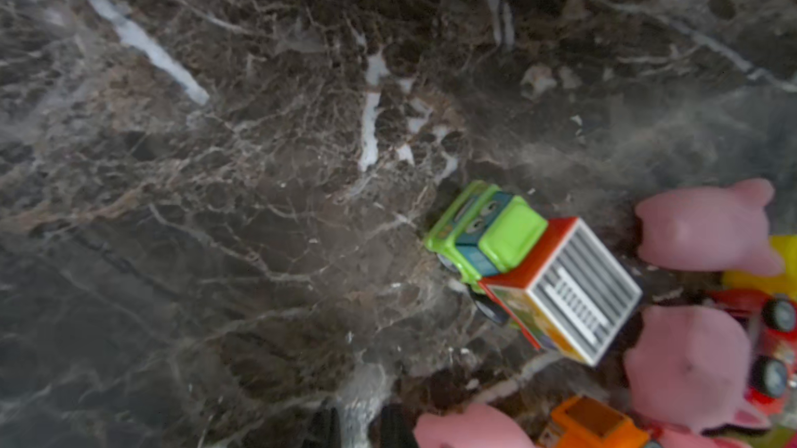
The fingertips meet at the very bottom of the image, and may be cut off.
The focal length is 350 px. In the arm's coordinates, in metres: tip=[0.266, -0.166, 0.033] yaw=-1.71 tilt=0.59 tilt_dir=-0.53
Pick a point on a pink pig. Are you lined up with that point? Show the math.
Pink pig: pixel (703, 225)
Where the gripper would land: (344, 393)
Offset right in the picture ~ 0.126 m
Offset up in the picture ~ 0.053 m
Picture right, in the arm's axes = (cos(yaw), sin(yaw)) = (cos(-1.71), sin(-1.71)) = (-0.139, -0.990)
Picture up, in the arm's axes = (-sin(yaw), cos(yaw)) = (0.990, -0.139)
Move = offset right * picture right + offset up * picture up = 0.126 * (-0.139, -0.990) + 0.053 * (0.990, -0.139) = (0.035, -0.132) m
New position = tip + move = (0.266, -0.166) + (0.035, -0.132) = (0.301, -0.298) m
Length of the move = sqrt(0.035**2 + (-0.132)**2) = 0.137 m
Lined up (within 0.02 m)? 0.137 >= 0.02, so no
